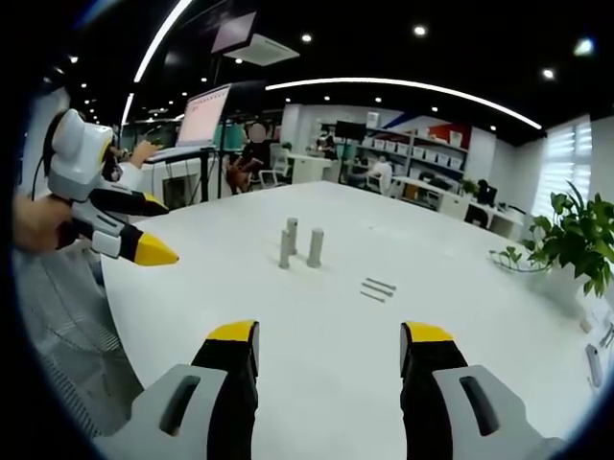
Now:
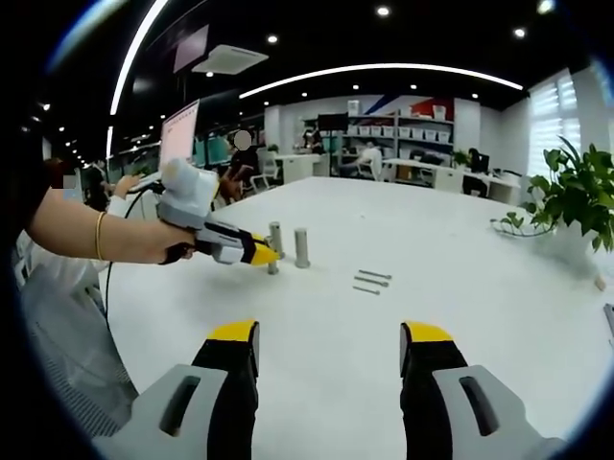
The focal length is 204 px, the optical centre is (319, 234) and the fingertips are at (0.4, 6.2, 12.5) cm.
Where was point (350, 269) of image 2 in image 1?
[358, 275]
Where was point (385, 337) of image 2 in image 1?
[386, 345]
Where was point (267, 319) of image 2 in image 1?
[272, 313]
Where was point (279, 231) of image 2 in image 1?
[296, 228]
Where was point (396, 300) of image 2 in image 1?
[399, 309]
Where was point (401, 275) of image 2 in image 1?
[404, 287]
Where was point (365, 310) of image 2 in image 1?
[368, 315]
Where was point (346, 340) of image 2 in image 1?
[351, 340]
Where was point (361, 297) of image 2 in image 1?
[366, 303]
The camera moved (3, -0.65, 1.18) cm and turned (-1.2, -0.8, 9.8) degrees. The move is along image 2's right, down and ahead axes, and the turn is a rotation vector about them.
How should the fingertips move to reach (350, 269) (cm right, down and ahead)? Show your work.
Same point in image 1: (358, 275)
Lens distortion: small
Corrected for the turn = (358, 275) rotated by (1.2, 0.8, -9.8) degrees = (367, 263)
Shift in x = 367 - 350 = 17 px
Pixels from centre = 367 - 319 = 48 px
Depth = (focal length × move right - pixels from centre × move ahead) / shift = (204 × 3 - 48 × 1.18) / 17 = (612 - 56.64) / 17 = 555.36 / 17 = 32.7 cm
Right of the camera = (x - centre x) × depth / focal length = (350 - 319) × 32.7 / 204 = 5.0 cm
Down from the camera = (y - centre y) × depth / focal length = (269 - 234) × 32.7 / 204 = 5.6 cm
From the fingertips = (right, down, depth) - fingertips = (5.0, 5.6, 32.7) - (0.4, 6.2, 12.5) = (4.6, -0.6, 20.2) cm
Between the fingers? no
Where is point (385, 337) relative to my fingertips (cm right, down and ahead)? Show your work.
Same point in image 1: (386, 345)
Lens distortion: too large to triangulate
Estimated depth ≈ 19.6 cm
Right of the camera ≈ 7.2 cm
Down from the camera ≈ 11.4 cm
From the fingertips = (right, down, depth) - fingertips = (7.2, 11.4, 19.6) - (0.4, 6.2, 12.5) = (6.8, 5.2, 7.1) cm
Between the fingers? no
